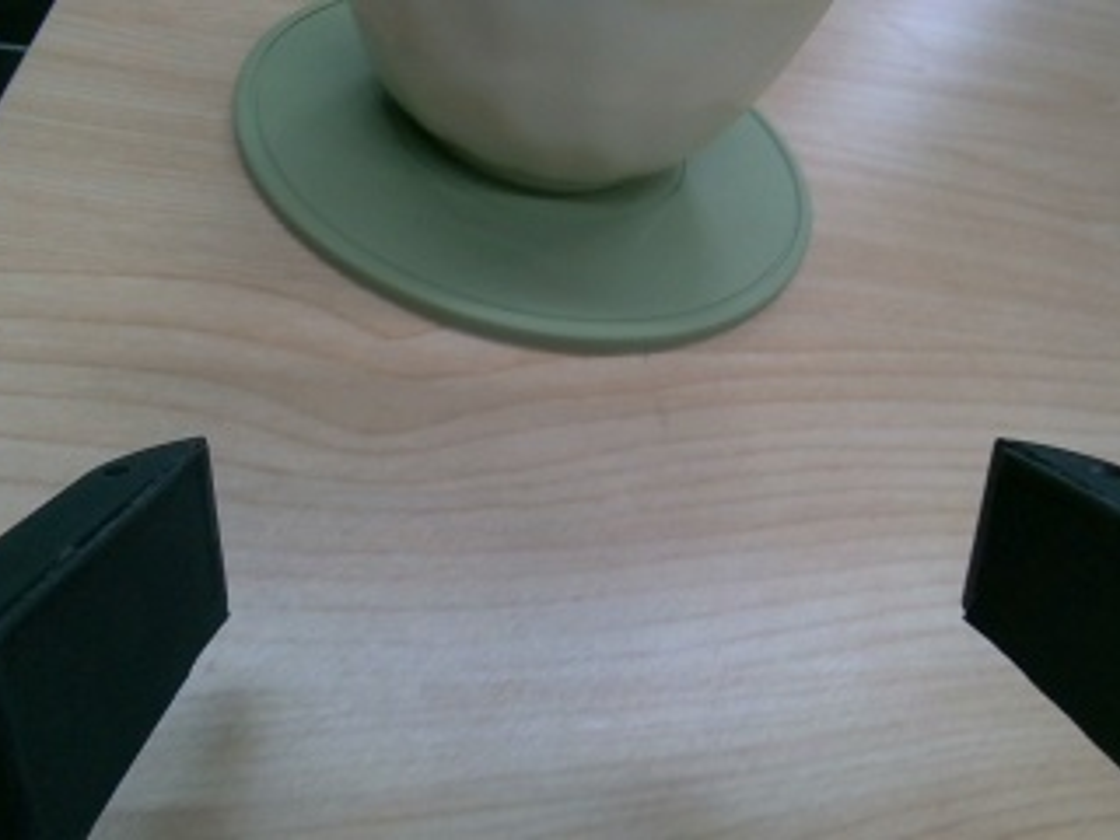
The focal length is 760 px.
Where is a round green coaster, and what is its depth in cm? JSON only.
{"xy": [621, 271], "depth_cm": 17.9}
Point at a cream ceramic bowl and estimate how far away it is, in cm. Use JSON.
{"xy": [572, 92], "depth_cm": 15.2}
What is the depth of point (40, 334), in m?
0.141
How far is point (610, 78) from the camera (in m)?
0.149
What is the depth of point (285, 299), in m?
0.159
